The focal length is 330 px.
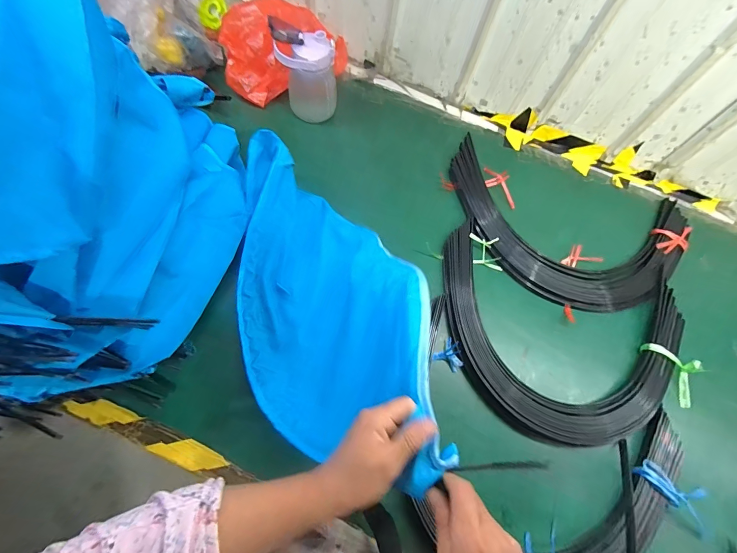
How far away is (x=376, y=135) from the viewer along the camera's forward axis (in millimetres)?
867

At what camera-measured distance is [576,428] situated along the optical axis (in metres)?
0.605

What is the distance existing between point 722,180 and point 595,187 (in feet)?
0.911

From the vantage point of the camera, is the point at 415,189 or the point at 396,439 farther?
the point at 415,189

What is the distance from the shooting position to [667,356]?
0.650m

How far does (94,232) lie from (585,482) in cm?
85.7

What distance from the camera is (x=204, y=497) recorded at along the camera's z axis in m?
0.282

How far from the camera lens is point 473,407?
607 mm

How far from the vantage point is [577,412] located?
621 mm

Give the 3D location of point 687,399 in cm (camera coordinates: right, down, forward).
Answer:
(62.1, 23.9, 64.2)

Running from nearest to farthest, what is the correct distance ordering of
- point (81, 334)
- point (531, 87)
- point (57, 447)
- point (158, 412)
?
point (81, 334), point (158, 412), point (531, 87), point (57, 447)

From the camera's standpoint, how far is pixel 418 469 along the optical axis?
321 millimetres

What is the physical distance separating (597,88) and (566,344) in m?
0.586

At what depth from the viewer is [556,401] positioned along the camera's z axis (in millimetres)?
631

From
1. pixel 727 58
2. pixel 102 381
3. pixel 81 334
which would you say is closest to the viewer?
pixel 81 334

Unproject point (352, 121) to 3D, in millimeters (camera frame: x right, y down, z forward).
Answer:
(-42, -408, 869)

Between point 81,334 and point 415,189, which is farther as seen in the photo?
point 415,189

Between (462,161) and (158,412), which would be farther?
(462,161)

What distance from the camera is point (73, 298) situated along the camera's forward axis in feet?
1.437

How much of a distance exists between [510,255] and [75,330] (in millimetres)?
782

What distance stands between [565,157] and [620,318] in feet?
1.440

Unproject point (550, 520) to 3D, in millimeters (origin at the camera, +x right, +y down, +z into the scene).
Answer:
(302, 403, 546)

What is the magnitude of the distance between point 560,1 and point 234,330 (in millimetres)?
904
